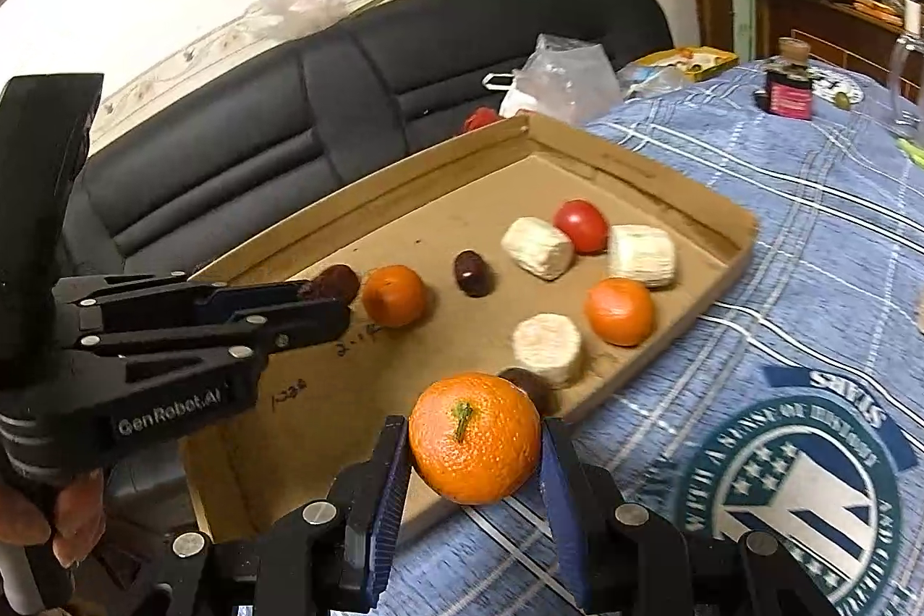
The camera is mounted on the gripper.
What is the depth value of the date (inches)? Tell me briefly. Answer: Approximately 7.4 in.
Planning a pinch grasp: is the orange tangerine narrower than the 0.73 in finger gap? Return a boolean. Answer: False
